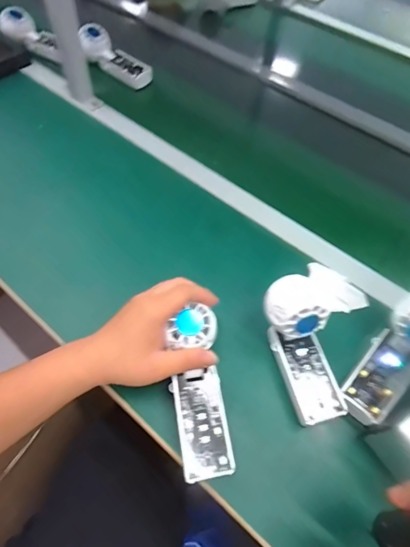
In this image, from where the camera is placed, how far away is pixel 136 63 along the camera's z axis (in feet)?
2.220

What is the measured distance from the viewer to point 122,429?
0.615 m

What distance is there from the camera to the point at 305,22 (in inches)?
37.79

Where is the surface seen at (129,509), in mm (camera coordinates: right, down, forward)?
(-128, 397, 571)

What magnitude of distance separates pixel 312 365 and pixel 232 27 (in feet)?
3.271

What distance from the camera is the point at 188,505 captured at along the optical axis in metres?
0.567

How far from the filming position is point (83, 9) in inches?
39.55

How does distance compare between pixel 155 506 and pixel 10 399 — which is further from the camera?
pixel 155 506

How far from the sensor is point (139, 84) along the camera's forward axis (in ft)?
2.164

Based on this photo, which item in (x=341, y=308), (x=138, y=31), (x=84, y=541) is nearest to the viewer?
(x=341, y=308)

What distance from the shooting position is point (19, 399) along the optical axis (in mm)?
331

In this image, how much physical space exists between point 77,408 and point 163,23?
3.721 feet

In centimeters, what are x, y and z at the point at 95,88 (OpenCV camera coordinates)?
(-22.2, -37.5, 68.9)

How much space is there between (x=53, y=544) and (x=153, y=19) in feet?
4.357

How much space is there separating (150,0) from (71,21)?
0.949 meters

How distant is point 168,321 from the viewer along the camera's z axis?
0.345 meters

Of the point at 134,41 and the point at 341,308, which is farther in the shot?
the point at 134,41

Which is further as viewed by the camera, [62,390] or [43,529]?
[43,529]

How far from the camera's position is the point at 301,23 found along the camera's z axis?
0.964m

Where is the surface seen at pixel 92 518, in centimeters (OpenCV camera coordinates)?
(-18.7, 40.7, 56.4)

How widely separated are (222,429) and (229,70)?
1161 mm

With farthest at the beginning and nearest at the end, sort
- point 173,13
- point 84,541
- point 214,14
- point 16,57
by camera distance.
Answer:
point 173,13
point 214,14
point 16,57
point 84,541

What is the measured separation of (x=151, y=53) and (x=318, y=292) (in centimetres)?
109.8
